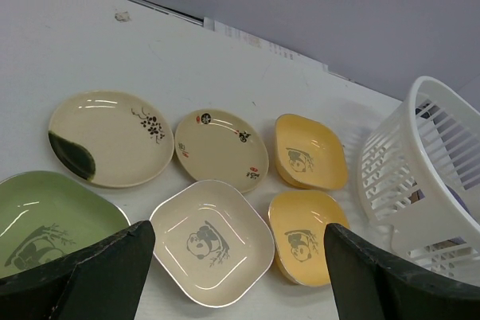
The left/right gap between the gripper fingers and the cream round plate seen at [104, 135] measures 19 cm left.
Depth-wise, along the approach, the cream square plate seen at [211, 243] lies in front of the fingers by 13 cm.
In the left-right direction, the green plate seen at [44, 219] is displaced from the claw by 22 cm left.
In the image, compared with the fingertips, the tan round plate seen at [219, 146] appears higher.
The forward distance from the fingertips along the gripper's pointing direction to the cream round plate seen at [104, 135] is 24 cm.
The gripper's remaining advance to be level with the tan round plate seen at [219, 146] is 28 cm.
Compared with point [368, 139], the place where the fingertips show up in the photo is lower.
